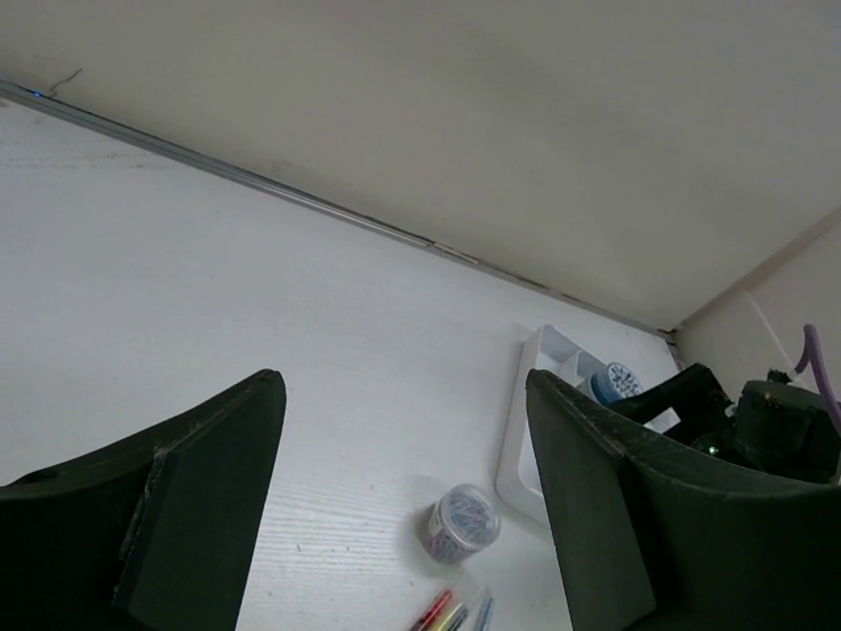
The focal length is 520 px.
Q: In the approach direction, what's the distance between the fingertips and the white tray @ (527, 492)?
A: 11.4 centimetres
Q: Lateral offset, tool tip to the white tray @ (527, 492)?
A: right by 11.2 centimetres
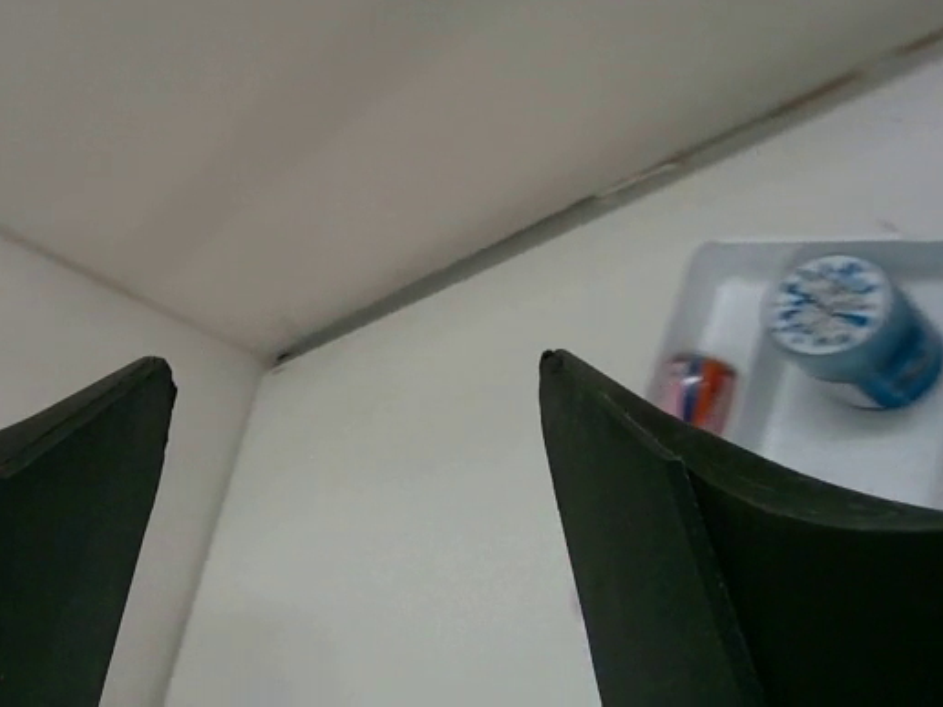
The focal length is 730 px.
Q: In the approach direction, what's the distance between the fingertips and the tray @ (898, 455)?
A: 8.6 centimetres
Q: Lateral offset, tool tip to the tray @ (898, 455)?
A: right by 27.9 centimetres
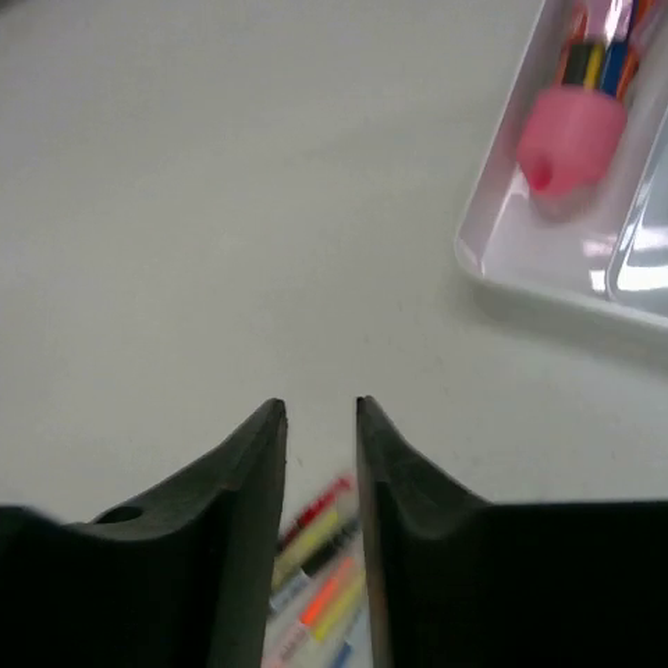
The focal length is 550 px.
Q: In the approach direction, what's the distance between the fingertips and the white tray @ (618, 263)?
A: 10.5 centimetres
Q: Lateral offset, tool tip to the white tray @ (618, 263)?
A: right by 13.3 centimetres
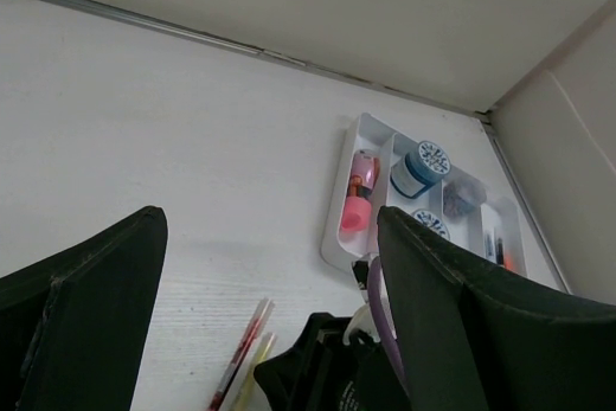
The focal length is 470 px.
Q: In the approach direction, what's the distance between the fingertips and the yellow pen @ (242, 400)?
A: 2.1 centimetres
Q: Lateral offset, tool tip to the yellow pen @ (242, 400)?
A: left by 3.9 centimetres
